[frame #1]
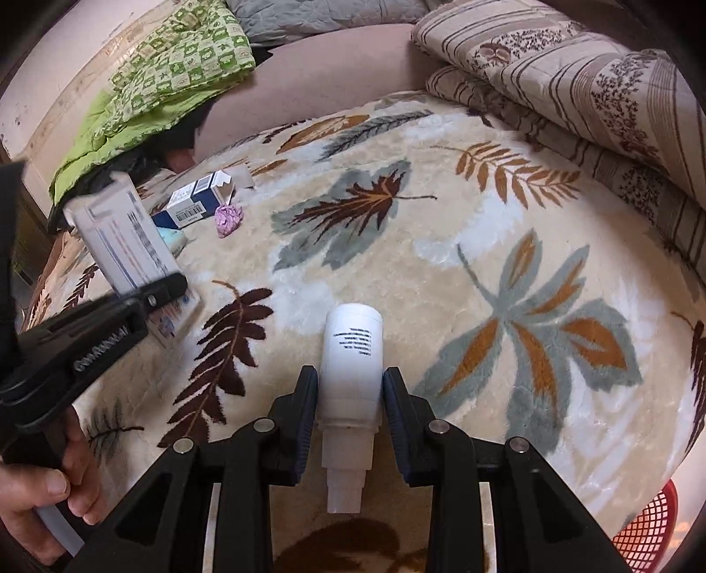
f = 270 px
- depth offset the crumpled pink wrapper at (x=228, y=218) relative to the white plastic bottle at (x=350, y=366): 13.2 centimeters.
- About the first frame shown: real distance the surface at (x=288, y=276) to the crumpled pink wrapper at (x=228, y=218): 11.3 centimeters.
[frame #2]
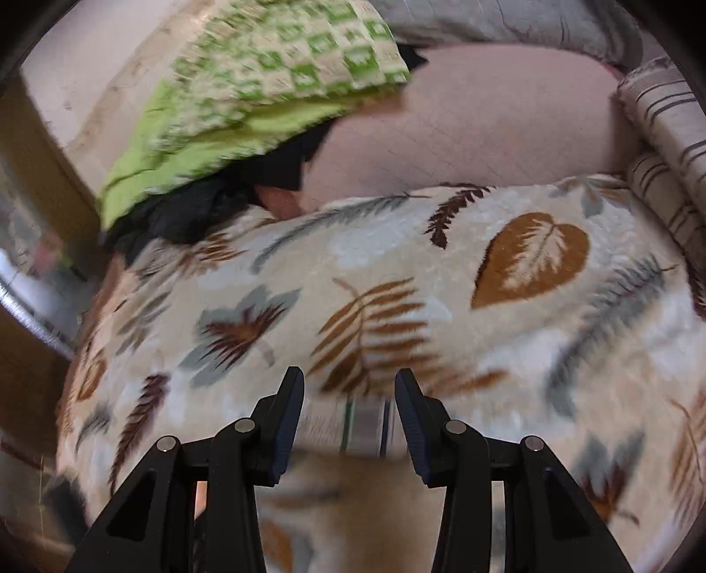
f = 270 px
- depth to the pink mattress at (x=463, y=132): 28.4 centimeters.
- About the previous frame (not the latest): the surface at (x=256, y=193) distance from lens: 28.2 centimeters.
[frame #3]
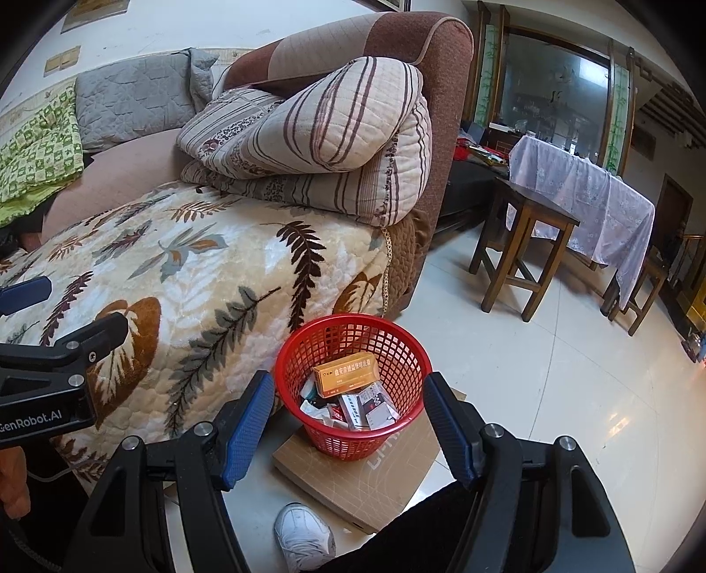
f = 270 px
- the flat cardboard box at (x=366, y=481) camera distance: 37.9 centimeters.
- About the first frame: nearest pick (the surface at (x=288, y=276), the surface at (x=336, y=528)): The surface at (x=336, y=528).
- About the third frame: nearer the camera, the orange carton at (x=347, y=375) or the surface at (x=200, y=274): The surface at (x=200, y=274).
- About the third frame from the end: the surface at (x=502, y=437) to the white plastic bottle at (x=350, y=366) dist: 8.0 centimeters.
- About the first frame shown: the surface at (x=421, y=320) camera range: 14.7 centimeters.
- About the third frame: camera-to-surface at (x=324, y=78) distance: 31.5 centimeters.
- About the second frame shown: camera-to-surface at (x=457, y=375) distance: 18.1 centimeters.
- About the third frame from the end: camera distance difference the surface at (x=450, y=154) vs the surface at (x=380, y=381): 13.4 centimeters.
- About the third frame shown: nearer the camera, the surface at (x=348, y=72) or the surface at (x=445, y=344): The surface at (x=348, y=72).
